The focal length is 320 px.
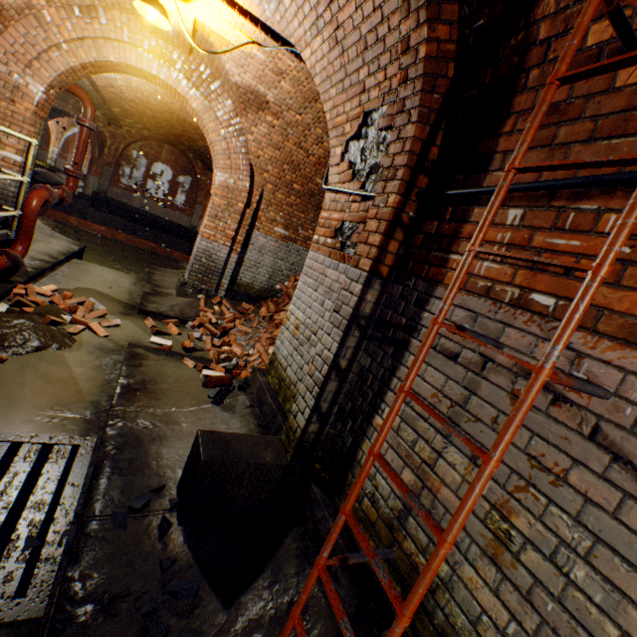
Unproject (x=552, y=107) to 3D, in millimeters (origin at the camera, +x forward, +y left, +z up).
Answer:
(1476, -1086, 975)

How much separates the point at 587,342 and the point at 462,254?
2.55ft

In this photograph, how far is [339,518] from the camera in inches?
56.9

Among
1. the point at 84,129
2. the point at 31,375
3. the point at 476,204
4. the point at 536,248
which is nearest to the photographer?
the point at 536,248

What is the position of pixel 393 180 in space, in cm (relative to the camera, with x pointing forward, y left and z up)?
(214, -50, 93)

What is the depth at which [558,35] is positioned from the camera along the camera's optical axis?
4.71 feet

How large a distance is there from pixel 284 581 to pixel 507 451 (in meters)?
1.53

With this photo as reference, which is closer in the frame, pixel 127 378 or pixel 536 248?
pixel 536 248

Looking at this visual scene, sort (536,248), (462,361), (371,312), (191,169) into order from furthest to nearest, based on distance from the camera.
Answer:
1. (191,169)
2. (371,312)
3. (462,361)
4. (536,248)

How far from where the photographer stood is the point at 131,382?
3646 millimetres

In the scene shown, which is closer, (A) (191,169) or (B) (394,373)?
(B) (394,373)

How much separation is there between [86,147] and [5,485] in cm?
690

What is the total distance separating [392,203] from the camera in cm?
211

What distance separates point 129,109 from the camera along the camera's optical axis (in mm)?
12828

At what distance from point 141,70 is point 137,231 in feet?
43.6

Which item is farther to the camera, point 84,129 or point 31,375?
point 84,129

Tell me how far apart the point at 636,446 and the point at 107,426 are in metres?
3.53

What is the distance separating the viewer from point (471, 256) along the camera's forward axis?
4.03 feet

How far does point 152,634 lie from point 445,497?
1.60 meters

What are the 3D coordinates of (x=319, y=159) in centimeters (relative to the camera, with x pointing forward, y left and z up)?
(713, -3, 356)

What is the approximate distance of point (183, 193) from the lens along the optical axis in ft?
64.9

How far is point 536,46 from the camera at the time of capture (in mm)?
1521

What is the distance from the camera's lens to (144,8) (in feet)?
13.5
